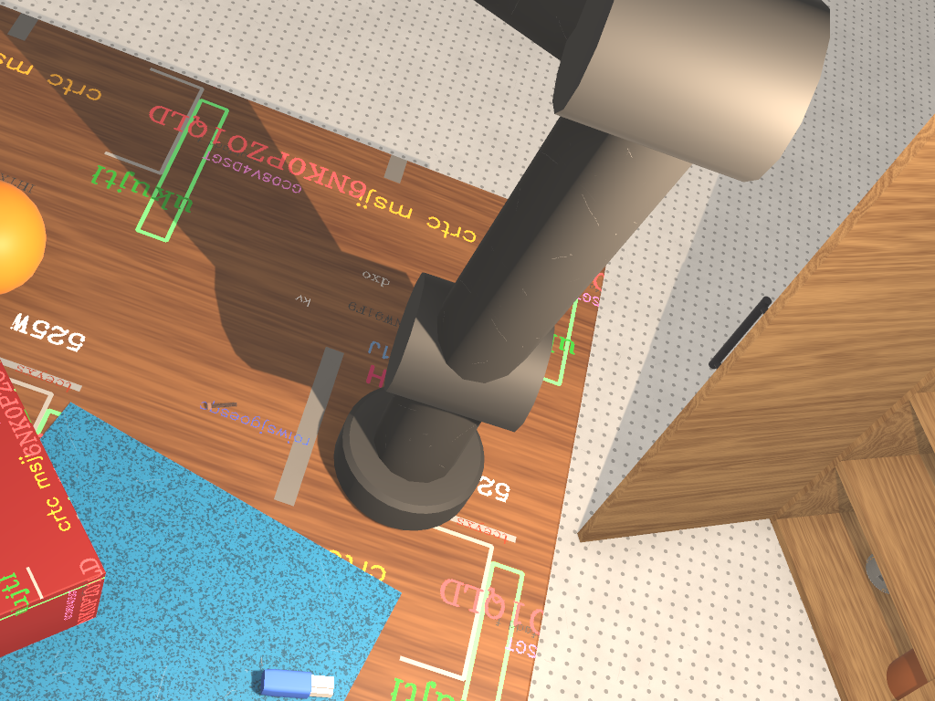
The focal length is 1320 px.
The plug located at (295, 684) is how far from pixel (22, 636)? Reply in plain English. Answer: My estimate is 16.9 cm.
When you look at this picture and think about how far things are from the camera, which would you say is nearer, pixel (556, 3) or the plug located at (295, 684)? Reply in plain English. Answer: Pretty sure it's pixel (556, 3).
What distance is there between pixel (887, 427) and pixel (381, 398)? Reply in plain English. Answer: They're about 98.7 cm apart.
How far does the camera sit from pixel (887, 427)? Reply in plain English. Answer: The depth is 172.6 cm.
